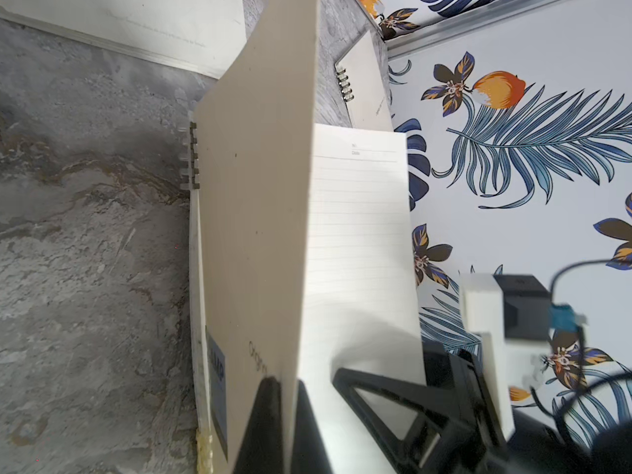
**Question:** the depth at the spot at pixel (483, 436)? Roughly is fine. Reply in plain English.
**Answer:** 24 cm.

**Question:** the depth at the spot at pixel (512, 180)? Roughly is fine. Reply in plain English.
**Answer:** 67 cm.

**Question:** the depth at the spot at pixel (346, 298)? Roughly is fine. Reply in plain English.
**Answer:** 27 cm.

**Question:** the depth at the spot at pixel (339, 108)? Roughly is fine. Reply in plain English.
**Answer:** 48 cm.

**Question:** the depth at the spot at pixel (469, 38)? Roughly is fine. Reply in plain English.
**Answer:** 70 cm.

